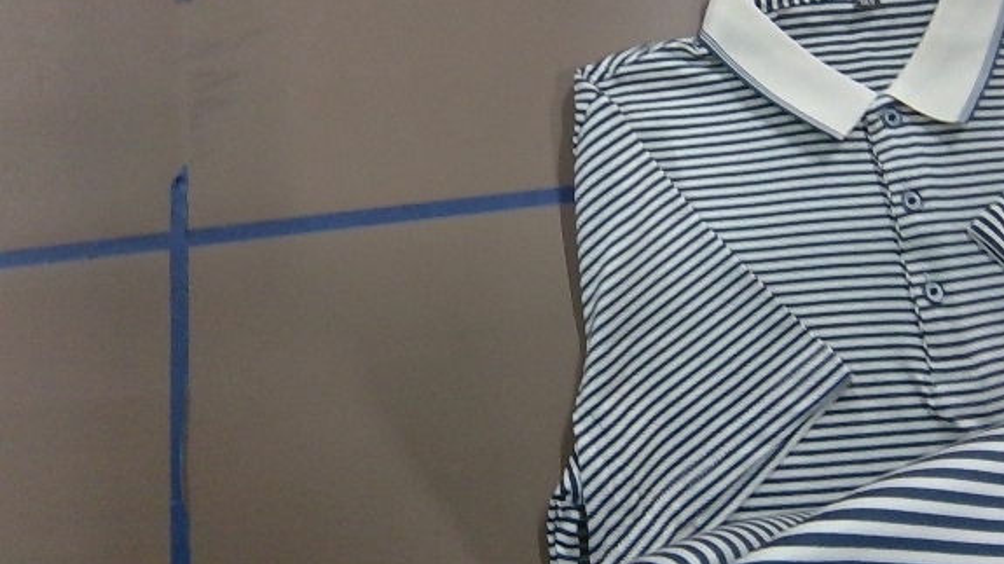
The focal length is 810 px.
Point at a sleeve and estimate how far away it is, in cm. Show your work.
Position in the image: (708, 379)
Endpoints: (587, 334), (811, 334)
Apparent size = 811 - 587 = 224 px
Physical size ~ 11.8 cm
Distance = focal length * physical size / apparent size = 810 * 11.8 / 224 = 42.7 cm
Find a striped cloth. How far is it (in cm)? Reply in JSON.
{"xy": [821, 292], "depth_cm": 43.9}
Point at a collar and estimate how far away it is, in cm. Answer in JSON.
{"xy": [940, 82], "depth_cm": 46.9}
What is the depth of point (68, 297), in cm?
44.1
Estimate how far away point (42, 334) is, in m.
0.436
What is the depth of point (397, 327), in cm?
43.6
